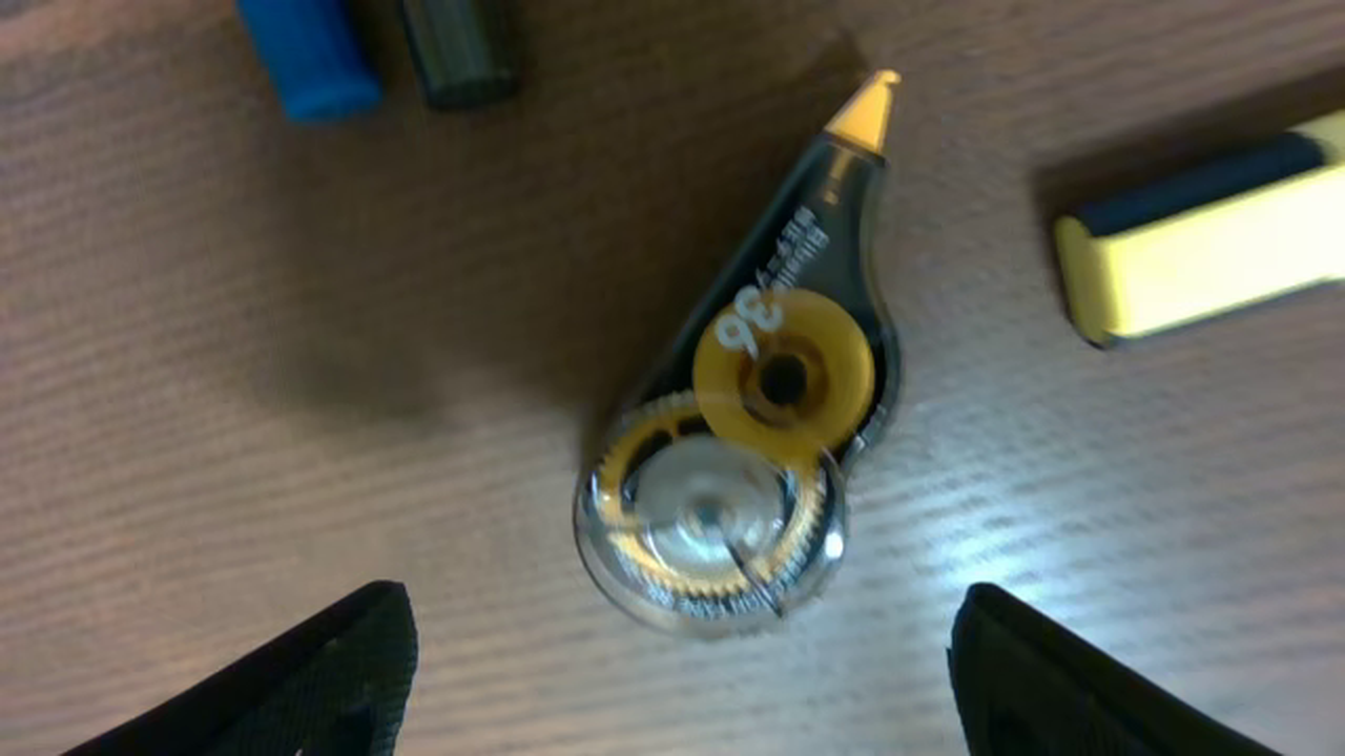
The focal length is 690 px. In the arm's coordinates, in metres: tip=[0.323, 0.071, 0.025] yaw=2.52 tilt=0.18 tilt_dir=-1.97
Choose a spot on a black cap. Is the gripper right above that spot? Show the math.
Black cap: at (459, 34)
Going straight down, the gripper lands at: (678, 535)
Gap right in the picture ≈ -0.032 m
Gap up in the picture ≈ 0.079 m
Picture right, in the arm's axes = (cos(yaw), sin(yaw)) = (cos(2.52), sin(2.52)) = (-0.813, 0.582)
Picture up, in the arm's axes = (-sin(yaw), cos(yaw)) = (-0.582, -0.813)
Move = gap right * picture right + gap up * picture up = -0.032 * (-0.813, 0.582) + 0.079 * (-0.582, -0.813) = (-0.020, -0.083) m
Target = tip + move = (0.323, 0.071) + (-0.020, -0.083) = (0.303, -0.012) m
Distance to move = sqrt((-0.020)^2 + (-0.083)^2) = 0.085 m
Lined up (within 0.02 m)? 0.085 >= 0.02, so no
